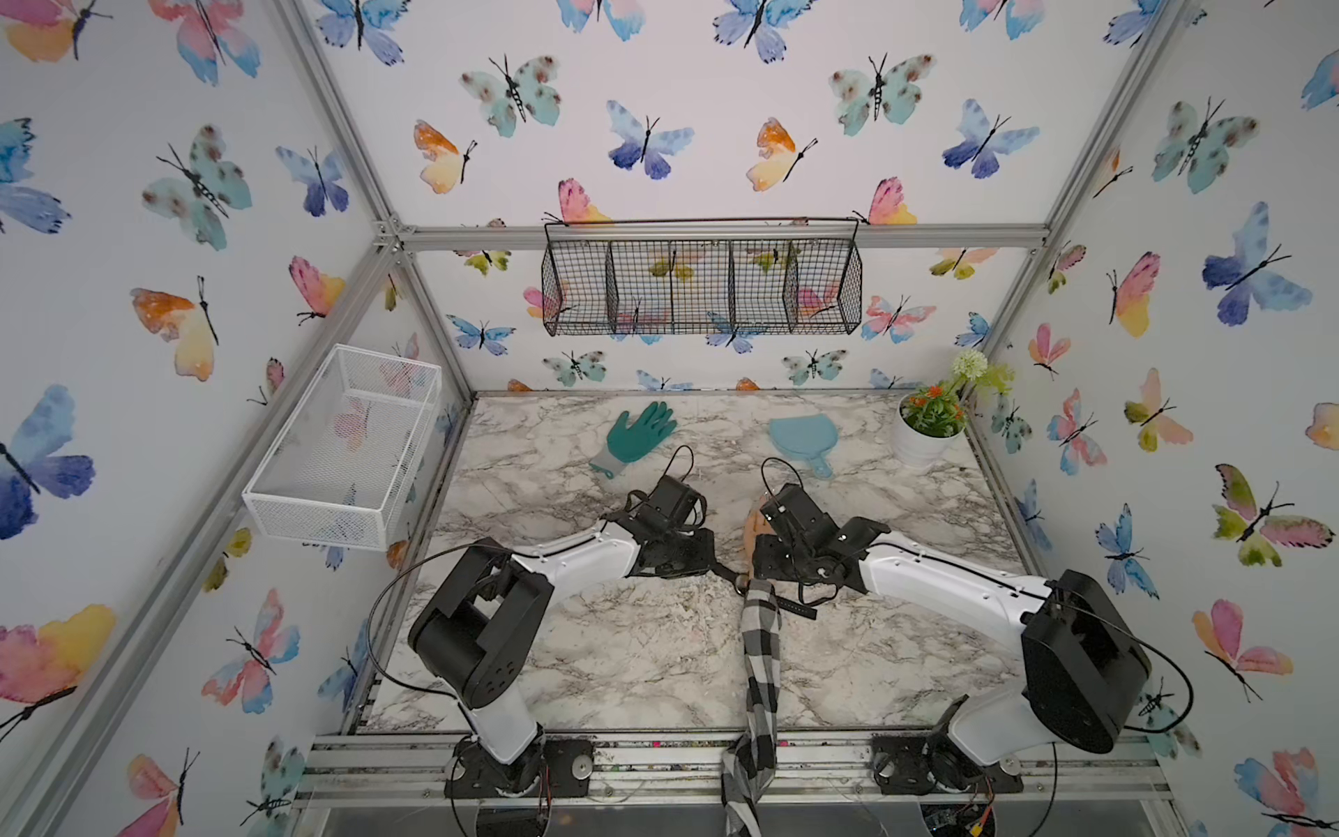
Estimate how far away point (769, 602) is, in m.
0.858
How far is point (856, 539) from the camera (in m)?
0.627
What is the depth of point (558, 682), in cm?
83.3
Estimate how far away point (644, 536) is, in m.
0.672
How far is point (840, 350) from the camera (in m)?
1.191
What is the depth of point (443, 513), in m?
1.032
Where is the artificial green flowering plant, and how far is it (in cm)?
(925, 409), 97.4 cm
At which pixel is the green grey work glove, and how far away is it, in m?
(626, 443), 1.135 m
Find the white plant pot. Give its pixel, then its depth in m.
(929, 430), 1.031 m
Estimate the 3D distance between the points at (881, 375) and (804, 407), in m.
0.209
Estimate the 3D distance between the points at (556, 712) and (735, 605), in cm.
32.8
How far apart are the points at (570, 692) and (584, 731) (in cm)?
6.0
